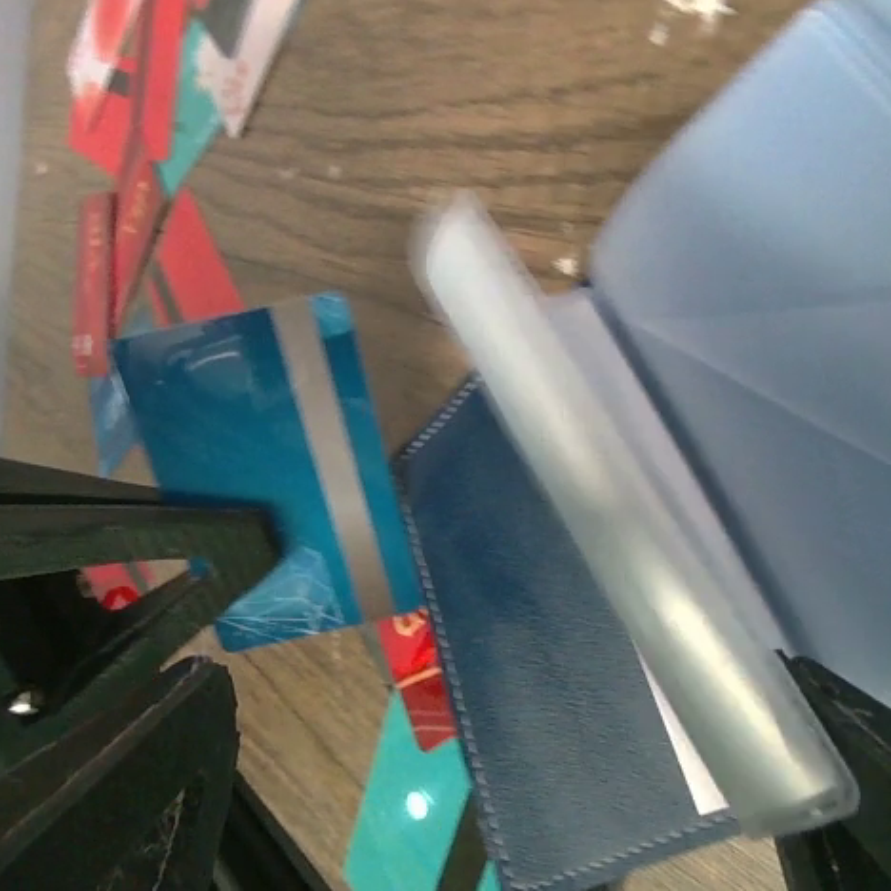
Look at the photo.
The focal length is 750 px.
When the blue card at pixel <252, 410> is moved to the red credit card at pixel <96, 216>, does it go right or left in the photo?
left
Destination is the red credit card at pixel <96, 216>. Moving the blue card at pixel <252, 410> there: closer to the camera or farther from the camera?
farther
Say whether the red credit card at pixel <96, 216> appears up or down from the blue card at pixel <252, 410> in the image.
up
